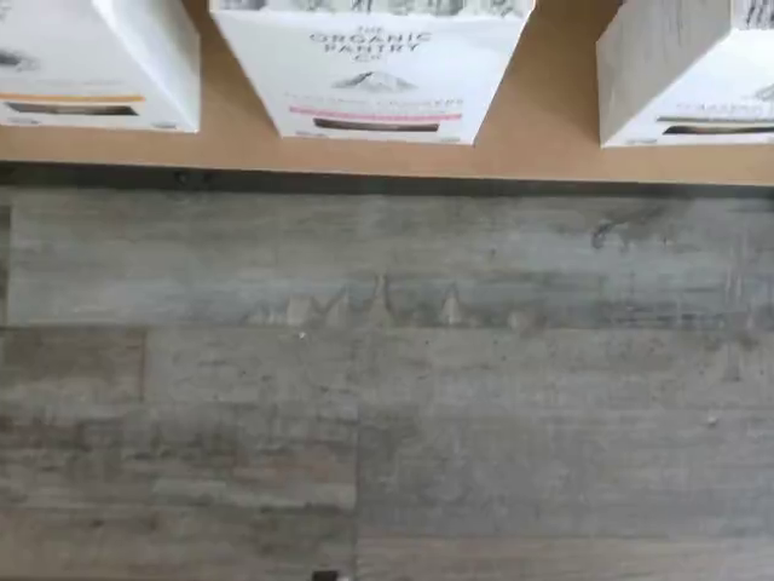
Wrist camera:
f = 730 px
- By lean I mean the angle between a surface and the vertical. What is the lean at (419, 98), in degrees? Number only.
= 1
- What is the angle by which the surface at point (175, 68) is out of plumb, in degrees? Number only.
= 0
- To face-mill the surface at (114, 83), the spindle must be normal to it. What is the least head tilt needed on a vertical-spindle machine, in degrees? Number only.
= 89
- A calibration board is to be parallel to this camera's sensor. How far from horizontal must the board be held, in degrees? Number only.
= 5
